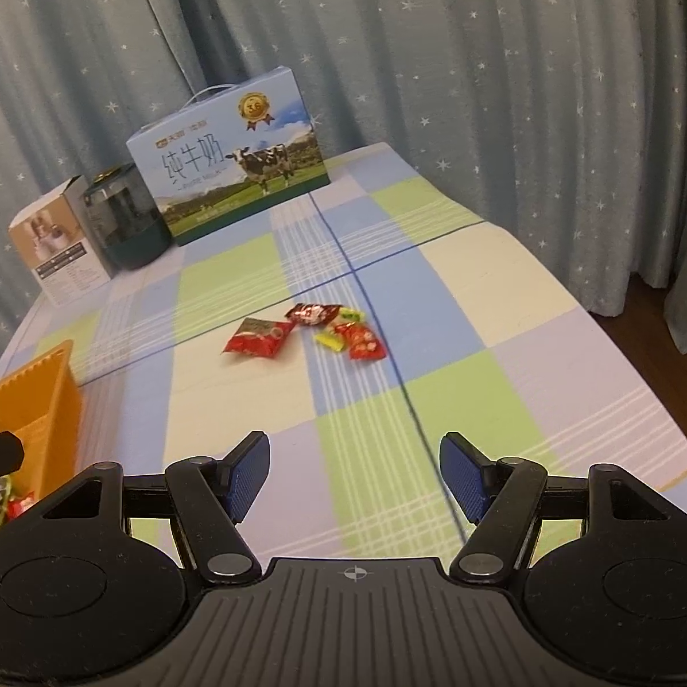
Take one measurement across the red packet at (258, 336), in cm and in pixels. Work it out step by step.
Physical span: about 3.5 cm
Edges: (256, 355), (260, 320)
Span in the image = sqrt((260 - 256)^2 + (355 - 320)^2) = 35 px
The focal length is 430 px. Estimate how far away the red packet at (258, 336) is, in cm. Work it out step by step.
Depth = focal length * physical span / span in the image = 430 * 3.5 / 35 = 43.0 cm
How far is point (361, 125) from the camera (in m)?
0.800
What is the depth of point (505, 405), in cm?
30.1
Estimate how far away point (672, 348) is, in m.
1.119
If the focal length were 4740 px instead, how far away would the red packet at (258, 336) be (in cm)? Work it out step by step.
Depth = focal length * physical span / span in the image = 4740 * 3.5 / 35 = 474.0 cm
